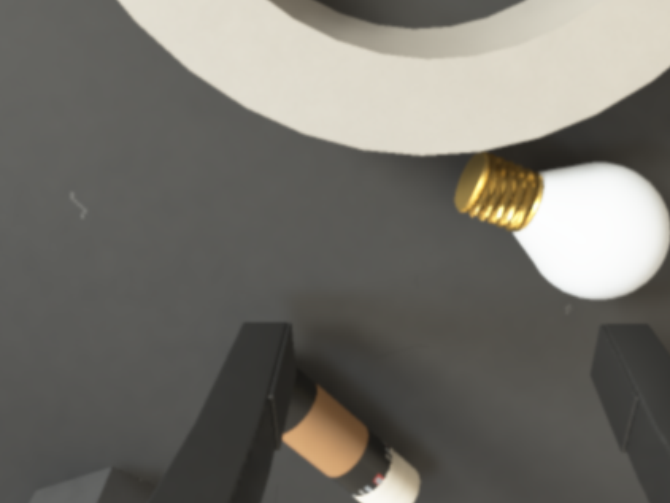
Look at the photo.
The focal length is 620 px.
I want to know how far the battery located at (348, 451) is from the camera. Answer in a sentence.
The camera is separated from the battery located at (348, 451) by 14.3 centimeters.
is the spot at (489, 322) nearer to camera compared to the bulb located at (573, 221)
no
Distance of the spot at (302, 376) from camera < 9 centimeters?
no
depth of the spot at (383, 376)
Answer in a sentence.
Seen from the camera, the spot at (383, 376) lies at a depth of 14.8 centimeters.
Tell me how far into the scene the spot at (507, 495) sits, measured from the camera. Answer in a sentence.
Relative to the camera, the spot at (507, 495) sits at a depth of 16.9 centimeters.
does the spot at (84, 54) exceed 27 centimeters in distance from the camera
no
